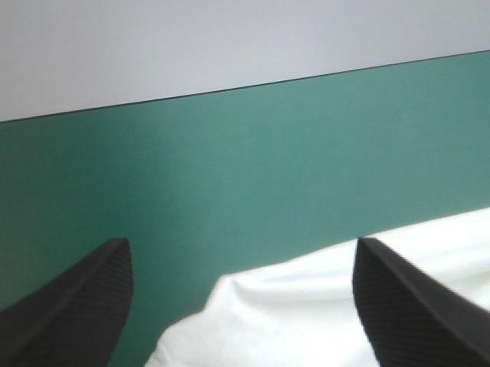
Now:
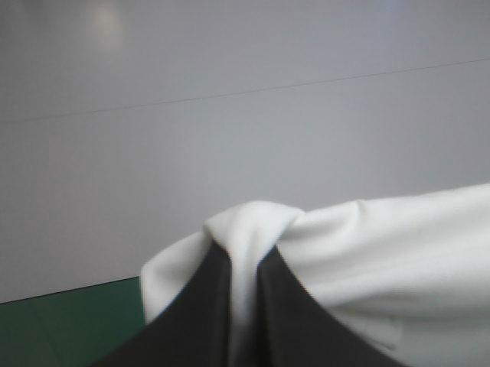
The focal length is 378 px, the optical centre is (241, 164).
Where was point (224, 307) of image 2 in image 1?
on the gripper
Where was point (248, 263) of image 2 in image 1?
moved
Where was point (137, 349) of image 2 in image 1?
on the gripper
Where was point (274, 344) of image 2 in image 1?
on the gripper
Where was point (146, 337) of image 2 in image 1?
on the gripper
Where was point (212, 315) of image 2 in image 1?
on the gripper
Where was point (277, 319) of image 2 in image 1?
on the gripper
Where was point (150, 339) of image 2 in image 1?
on the gripper
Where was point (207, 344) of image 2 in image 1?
on the gripper
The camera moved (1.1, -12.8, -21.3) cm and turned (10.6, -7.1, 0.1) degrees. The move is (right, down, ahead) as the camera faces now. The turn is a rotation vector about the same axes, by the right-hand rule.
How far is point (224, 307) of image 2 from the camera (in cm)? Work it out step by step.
In image 1: it moves with the camera, so can't triangulate
Depth by eye: about 8.2 cm
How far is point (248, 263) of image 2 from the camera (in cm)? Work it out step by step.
In image 1: it moved, so can't triangulate
Depth by eye: about 10.3 cm
